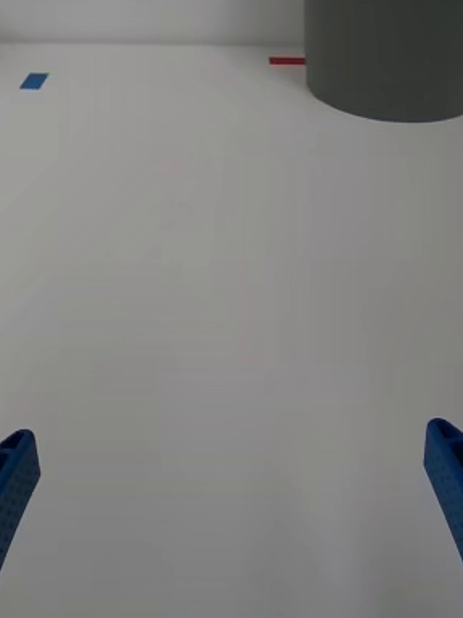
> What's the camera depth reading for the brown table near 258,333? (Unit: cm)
I don't see any brown table in this image.
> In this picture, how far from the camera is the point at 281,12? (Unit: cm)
about 62.6 cm
